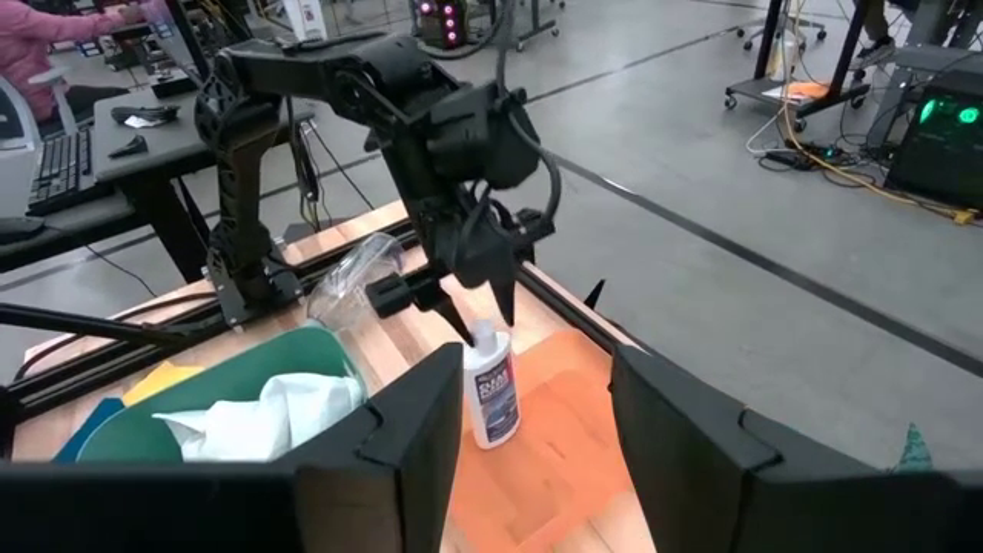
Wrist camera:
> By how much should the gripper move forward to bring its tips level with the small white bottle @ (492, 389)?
0.353 m
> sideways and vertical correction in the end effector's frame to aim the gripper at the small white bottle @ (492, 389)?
0.010 m left and 0.238 m down
